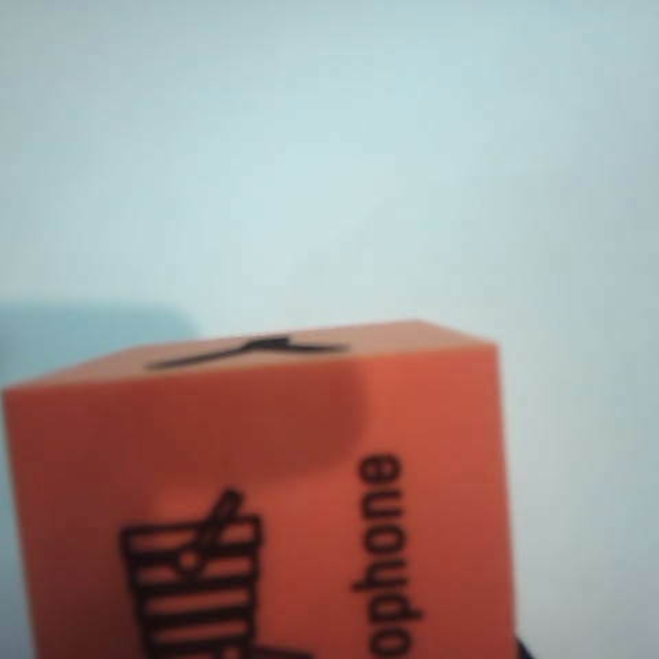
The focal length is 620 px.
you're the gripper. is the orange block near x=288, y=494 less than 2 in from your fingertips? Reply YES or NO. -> YES.
